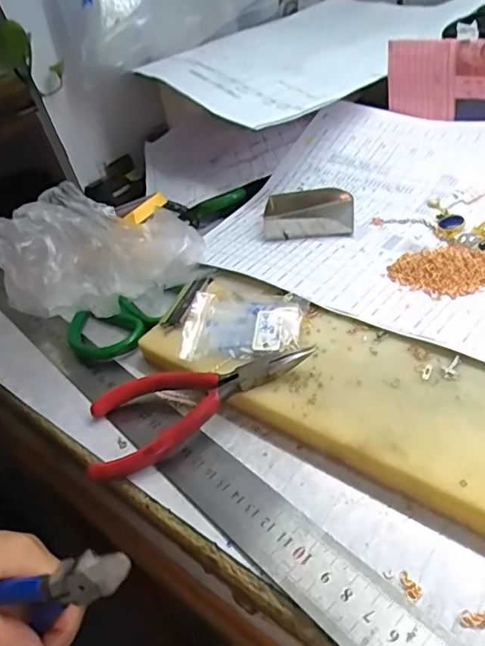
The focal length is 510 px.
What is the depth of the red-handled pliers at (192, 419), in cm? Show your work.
Opposite edges: (88, 466), (308, 356)
True size across the line of sight: about 13.3 cm
Size in pixels = sqrt((308 - 88)^2 + (466 - 356)^2) = 246 px
Distance from the camera = focal length * true size / size in pixels = 510 * 13.3 / 246 = 27.6 cm
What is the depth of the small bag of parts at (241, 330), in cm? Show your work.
Opposite edges: (182, 325), (299, 333)
True size across the line of sight: about 6.7 cm
Size in pixels = sqrt((299 - 182)^2 + (333 - 325)^2) = 117 px
Distance from the camera = focal length * true size / size in pixels = 510 * 6.7 / 117 = 29.2 cm
